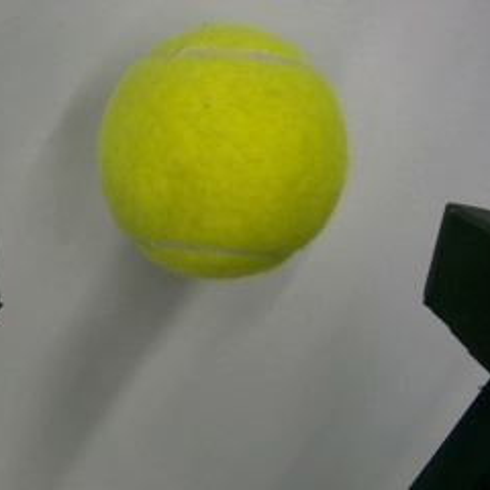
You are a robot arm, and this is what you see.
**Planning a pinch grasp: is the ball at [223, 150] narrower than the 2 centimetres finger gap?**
No

